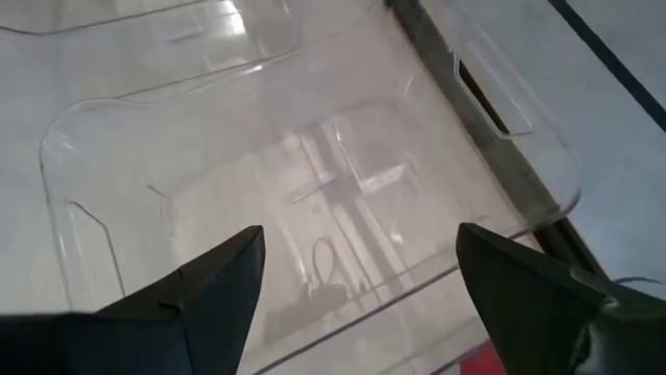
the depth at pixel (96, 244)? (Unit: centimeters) 26.8 centimeters.
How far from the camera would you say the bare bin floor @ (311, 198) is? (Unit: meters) 0.284 meters.
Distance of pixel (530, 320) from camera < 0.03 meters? No.
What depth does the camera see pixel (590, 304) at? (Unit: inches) 2.4 inches.
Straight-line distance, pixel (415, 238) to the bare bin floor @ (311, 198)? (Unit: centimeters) 9.1 centimeters.
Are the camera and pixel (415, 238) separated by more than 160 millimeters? Yes.
